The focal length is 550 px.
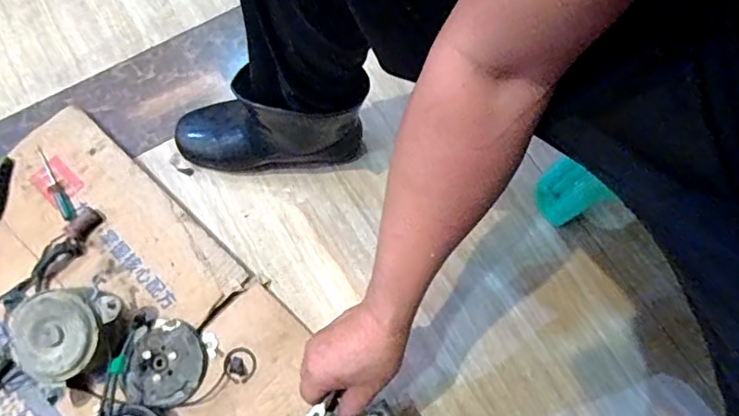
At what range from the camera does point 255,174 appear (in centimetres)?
76.0

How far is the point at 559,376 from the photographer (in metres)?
0.681

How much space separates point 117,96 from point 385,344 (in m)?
0.572

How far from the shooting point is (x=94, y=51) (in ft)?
2.721

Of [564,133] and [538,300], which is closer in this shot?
[564,133]

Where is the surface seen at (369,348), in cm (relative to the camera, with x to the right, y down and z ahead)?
(0.0, 11.9, 46.8)

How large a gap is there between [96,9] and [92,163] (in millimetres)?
268

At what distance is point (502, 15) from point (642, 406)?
0.550 metres

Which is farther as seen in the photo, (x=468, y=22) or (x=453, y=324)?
(x=453, y=324)

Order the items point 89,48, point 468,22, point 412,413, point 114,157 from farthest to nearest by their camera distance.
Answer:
point 89,48 > point 114,157 > point 412,413 > point 468,22

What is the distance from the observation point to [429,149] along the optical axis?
1.247 ft

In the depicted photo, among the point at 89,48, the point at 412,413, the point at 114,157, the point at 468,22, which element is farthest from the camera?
the point at 89,48

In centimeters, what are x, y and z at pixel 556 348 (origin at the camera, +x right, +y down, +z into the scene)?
(23.3, 17.5, 69.1)

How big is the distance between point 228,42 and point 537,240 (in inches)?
20.69

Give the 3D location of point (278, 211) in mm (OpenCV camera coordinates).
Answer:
(-123, 5, 745)

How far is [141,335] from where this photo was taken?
26.14 inches

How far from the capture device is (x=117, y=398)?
64.0cm

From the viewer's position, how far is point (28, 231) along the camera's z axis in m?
0.714

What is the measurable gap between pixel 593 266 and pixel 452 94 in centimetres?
46.6

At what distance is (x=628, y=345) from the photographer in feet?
2.269

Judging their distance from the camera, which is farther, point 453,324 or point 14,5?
point 14,5

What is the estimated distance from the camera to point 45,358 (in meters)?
0.605

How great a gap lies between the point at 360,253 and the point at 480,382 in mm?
217
